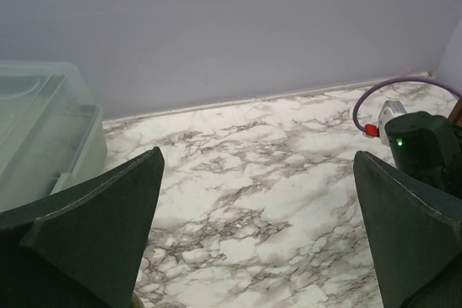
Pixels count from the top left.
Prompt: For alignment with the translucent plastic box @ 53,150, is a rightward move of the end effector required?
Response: no

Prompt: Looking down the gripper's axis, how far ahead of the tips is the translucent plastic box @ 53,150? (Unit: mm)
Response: 174

